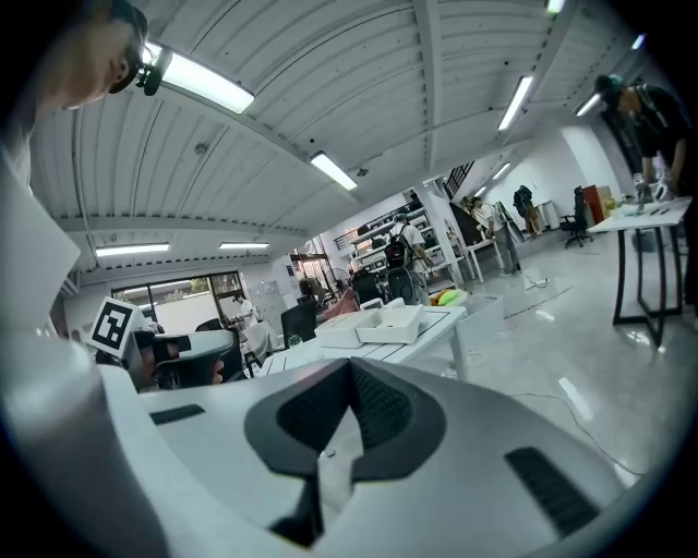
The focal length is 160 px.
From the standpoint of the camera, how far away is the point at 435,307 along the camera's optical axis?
64.1 cm

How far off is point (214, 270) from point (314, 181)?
360.6 cm

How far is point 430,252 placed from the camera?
317.3 cm

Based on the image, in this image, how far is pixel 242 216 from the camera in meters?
2.739

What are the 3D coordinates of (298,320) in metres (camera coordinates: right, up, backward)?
(-0.480, -0.431, -1.515)

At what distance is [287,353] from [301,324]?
31.25 inches

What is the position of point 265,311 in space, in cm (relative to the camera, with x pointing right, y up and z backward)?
(-230.1, -97.6, -425.3)

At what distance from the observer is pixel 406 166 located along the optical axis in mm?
3068

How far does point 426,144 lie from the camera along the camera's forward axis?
241.2 centimetres

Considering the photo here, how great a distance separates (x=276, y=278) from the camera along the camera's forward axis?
470.4 cm

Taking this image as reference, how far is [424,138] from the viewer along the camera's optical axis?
227.8cm

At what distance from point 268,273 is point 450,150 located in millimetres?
5647

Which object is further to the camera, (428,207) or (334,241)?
(334,241)

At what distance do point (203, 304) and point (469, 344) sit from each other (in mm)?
5328

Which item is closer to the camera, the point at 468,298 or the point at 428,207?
the point at 468,298

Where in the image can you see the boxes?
(382, 324)

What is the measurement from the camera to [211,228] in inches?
92.97

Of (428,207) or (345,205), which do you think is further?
(345,205)
